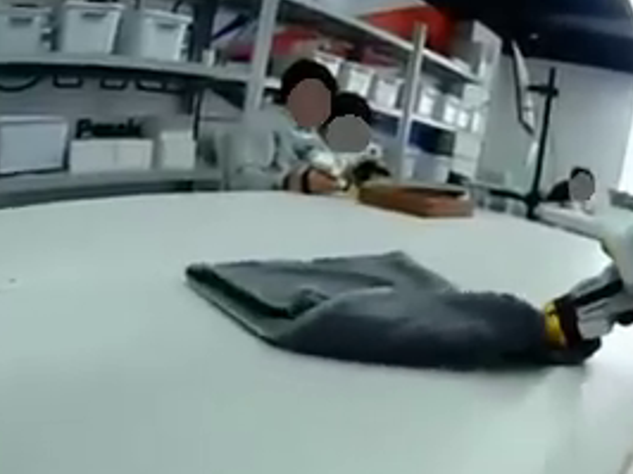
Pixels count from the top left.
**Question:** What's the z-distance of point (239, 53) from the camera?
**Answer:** Roughly 10.3 ft.

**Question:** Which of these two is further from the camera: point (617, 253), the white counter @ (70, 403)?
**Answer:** Point (617, 253).

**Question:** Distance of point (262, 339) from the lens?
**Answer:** Roughly 1.4 ft.

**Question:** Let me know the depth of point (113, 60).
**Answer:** Roughly 6.9 ft.

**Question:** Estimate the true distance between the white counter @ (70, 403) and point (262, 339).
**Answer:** Roughly 0.6 ft.

